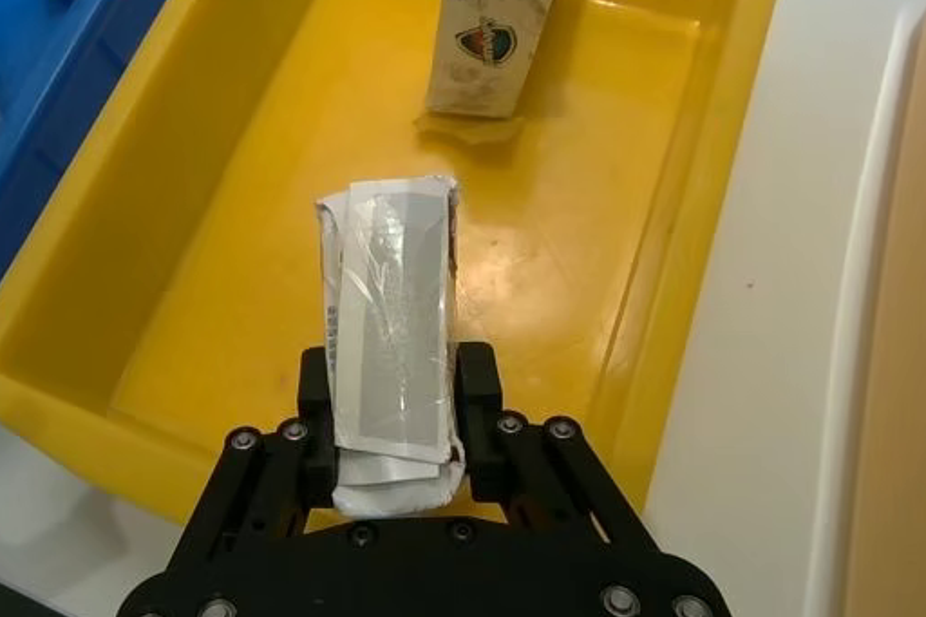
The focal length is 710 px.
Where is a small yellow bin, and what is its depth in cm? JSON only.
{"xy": [241, 174], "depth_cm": 28.3}
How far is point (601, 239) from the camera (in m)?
0.255
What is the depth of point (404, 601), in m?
0.110
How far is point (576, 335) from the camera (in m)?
0.245
